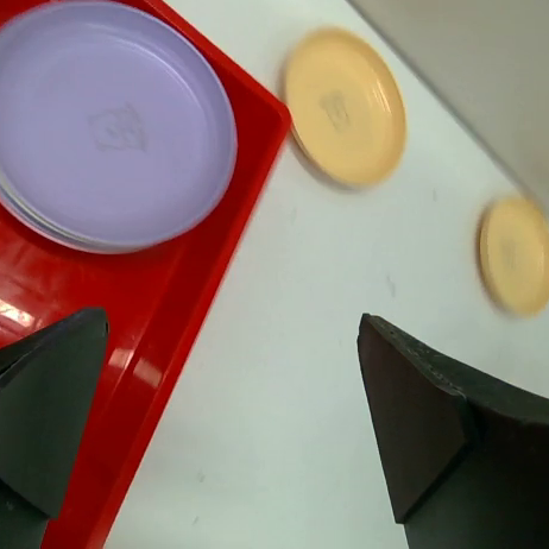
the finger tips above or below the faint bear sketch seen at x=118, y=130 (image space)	Below.
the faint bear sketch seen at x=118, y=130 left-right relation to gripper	Left.
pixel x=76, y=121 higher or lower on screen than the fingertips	Higher.
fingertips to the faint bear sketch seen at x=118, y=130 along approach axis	0.254 m.
